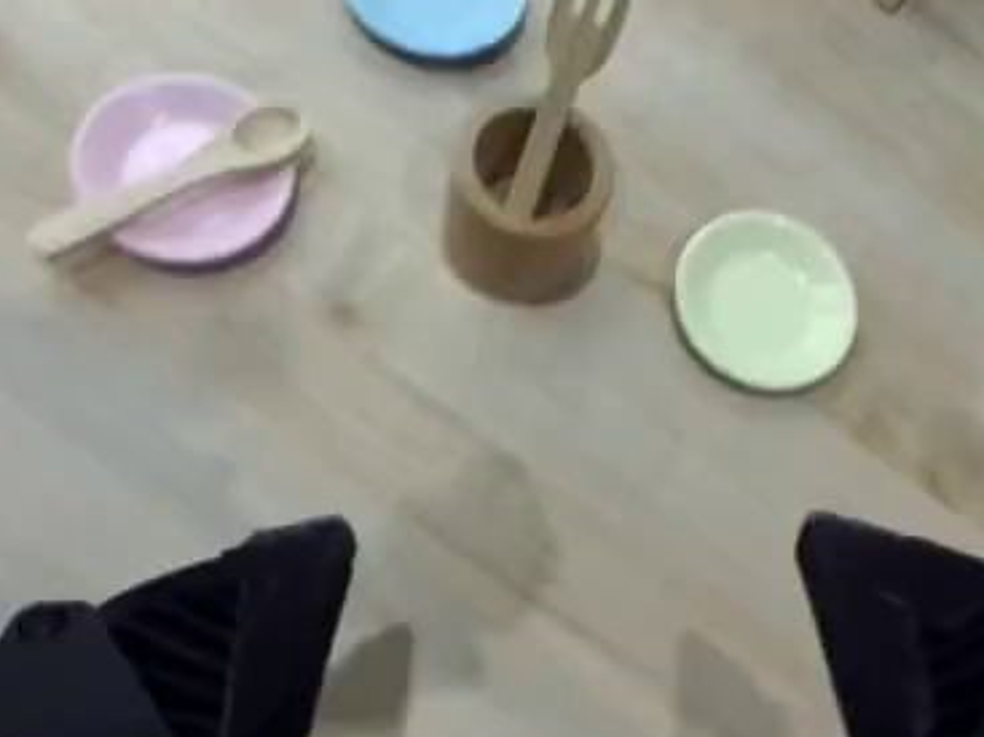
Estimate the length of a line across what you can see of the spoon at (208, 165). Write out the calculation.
True span ~ 10.8 cm
Edge pixels: (38, 251), (305, 118)
Apparent span = sqrt((305 - 38)**2 + (251 - 118)**2) = 298 px
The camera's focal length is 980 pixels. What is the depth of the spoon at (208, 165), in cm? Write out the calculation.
Distance from the camera = focal length * true span / apparent span = 980 * 10.8 / 298 = 35.5 cm
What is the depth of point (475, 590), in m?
0.361
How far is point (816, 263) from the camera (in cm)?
41.7
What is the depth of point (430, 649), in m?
0.352
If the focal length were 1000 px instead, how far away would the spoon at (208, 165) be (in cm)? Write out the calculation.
Distance from the camera = focal length * true span / apparent span = 1000 * 10.8 / 298 = 36.2 cm
